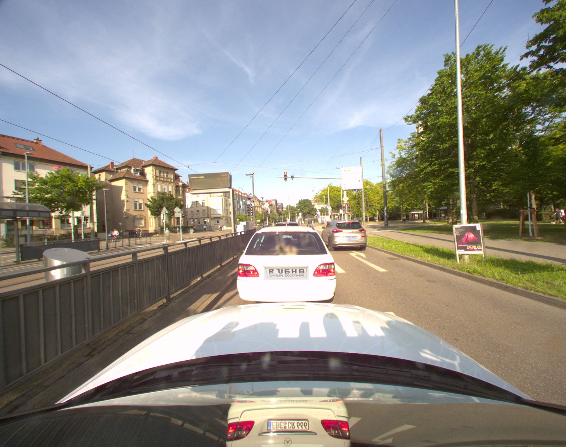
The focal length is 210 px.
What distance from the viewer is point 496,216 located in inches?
1804

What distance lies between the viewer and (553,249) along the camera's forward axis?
734 cm

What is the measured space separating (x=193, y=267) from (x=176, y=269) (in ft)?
2.43

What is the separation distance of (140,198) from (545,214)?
70.7 metres

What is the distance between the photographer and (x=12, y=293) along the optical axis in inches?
224

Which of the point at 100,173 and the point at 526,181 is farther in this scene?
the point at 100,173

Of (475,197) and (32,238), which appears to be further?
(32,238)

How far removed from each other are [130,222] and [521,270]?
2175 inches

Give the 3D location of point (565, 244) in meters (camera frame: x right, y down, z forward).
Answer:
(10.45, 0.83, 7.94)

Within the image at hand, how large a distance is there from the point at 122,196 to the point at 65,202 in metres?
16.6

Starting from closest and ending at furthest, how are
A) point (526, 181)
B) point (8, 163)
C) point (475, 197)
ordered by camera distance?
point (526, 181) < point (475, 197) < point (8, 163)

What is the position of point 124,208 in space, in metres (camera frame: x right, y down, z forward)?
(-33.58, -2.81, 43.83)

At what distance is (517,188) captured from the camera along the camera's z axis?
11.1 metres

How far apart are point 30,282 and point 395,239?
1667cm

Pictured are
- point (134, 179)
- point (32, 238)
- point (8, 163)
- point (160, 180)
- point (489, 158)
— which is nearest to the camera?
point (489, 158)

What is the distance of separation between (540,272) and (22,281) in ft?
49.0

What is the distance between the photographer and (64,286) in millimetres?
6087

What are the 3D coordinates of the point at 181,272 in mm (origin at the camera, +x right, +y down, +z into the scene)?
(-2074, 975, 4150)

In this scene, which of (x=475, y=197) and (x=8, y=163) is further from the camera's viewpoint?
(x=8, y=163)

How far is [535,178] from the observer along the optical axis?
417 inches

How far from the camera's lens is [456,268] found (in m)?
6.10

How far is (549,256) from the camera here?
6330 mm

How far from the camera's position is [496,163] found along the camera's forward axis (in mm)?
13434
